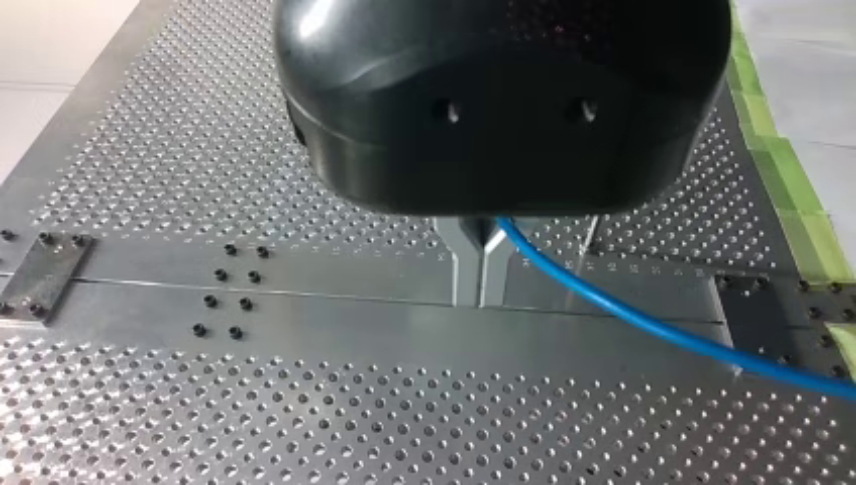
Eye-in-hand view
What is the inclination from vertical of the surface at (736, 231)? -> 90°
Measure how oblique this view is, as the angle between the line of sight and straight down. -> 42°
